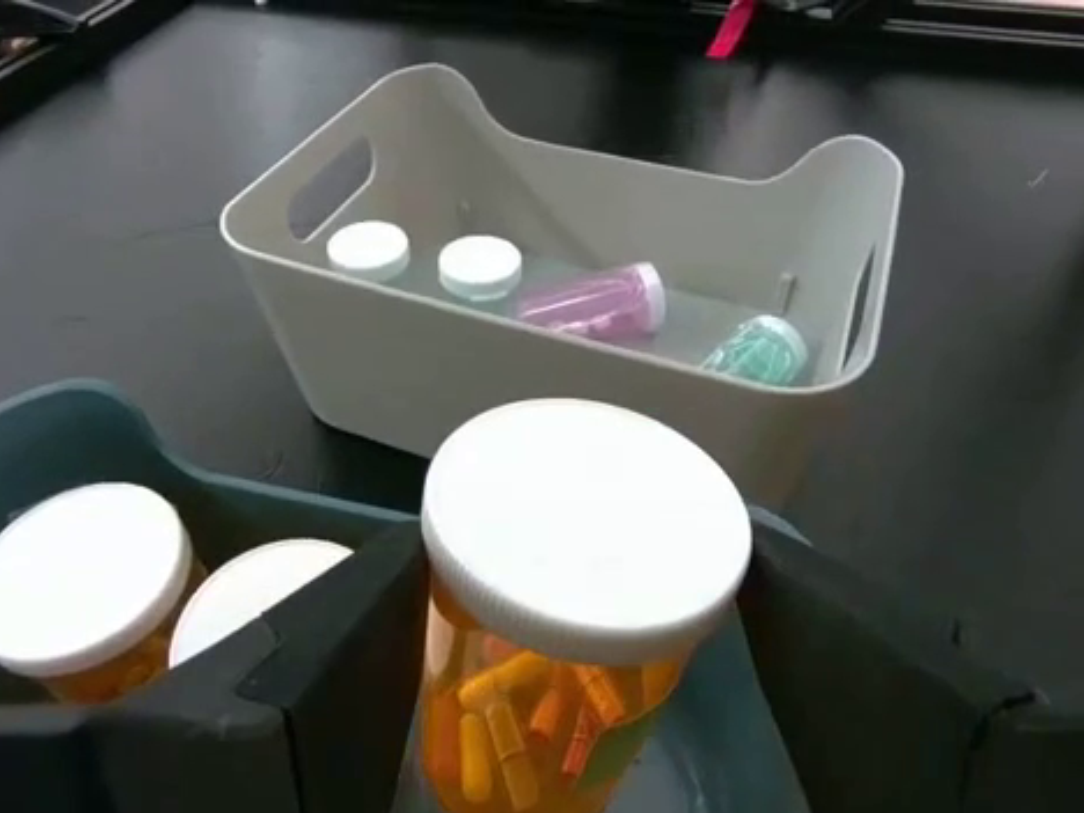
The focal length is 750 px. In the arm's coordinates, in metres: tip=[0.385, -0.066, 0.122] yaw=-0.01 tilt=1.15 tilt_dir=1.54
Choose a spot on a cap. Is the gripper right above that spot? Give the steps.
Cap: at (587, 529)
Spot straight below the gripper: (587, 554)
Gap right in the picture ≈ -0.002 m
Gap up in the picture ≈ -0.006 m, after correcting for the viewing angle (in raw pixels, the point is above the landing spot)
Picture right, in the arm's axes = (cos(yaw), sin(yaw)) = (cos(-0.01), sin(-0.01)) = (1.000, -0.010)
Picture up, in the arm's axes = (-sin(yaw), cos(yaw)) = (0.010, 1.000)
Move = gap right · picture right + gap up · picture up = -0.002 · (1.000, -0.010) + (-0.006) · (0.010, 1.000) = (-0.002, -0.006) m
Goal = tip + move = (0.385, -0.066) + (-0.002, -0.006) = (0.383, -0.072) m
Length of the move = √((-0.002)² + (-0.006)²) = 0.006 m
Lined up (within 0.02 m)? 0.006 < 0.02, so yes
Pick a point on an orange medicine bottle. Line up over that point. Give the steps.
Orange medicine bottle: at (559, 675)
Spot straight below the gripper: (587, 554)
Gap right in the picture ≈ -0.005 m
Gap up in the picture ≈ -0.022 m
Picture right, in the arm's axes = (cos(yaw), sin(yaw)) = (cos(-0.01), sin(-0.01)) = (1.000, -0.010)
Picture up, in the arm's axes = (-sin(yaw), cos(yaw)) = (0.010, 1.000)
Move = gap right · picture right + gap up · picture up = -0.005 · (1.000, -0.010) + (-0.022) · (0.010, 1.000) = (-0.005, -0.022) m
Goal = tip + move = (0.385, -0.066) + (-0.005, -0.022) = (0.380, -0.088) m
Length of the move = √((-0.005)² + (-0.022)²) = 0.023 m
Lined up before moving (within 0.02 m)? 0.023 ≥ 0.02, so no
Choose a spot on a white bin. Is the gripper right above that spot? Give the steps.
White bin: at (466, 355)
Spot straight below the gripper: (587, 554)
Gap right in the picture ≈ -0.023 m
Gap up in the picture ≈ 0.099 m
Picture right, in the arm's axes = (cos(yaw), sin(yaw)) = (cos(-0.01), sin(-0.01)) = (1.000, -0.010)
Picture up, in the arm's axes = (-sin(yaw), cos(yaw)) = (0.010, 1.000)
Move = gap right · picture right + gap up · picture up = -0.023 · (1.000, -0.010) + 0.099 · (0.010, 1.000) = (-0.022, 0.099) m
Goal = tip + move = (0.385, -0.066) + (-0.022, 0.099) = (0.363, 0.033) m
Length of the move = √((-0.022)² + 0.099²) = 0.101 m
Lined up (within 0.02 m)? 0.101 ≥ 0.02, so no
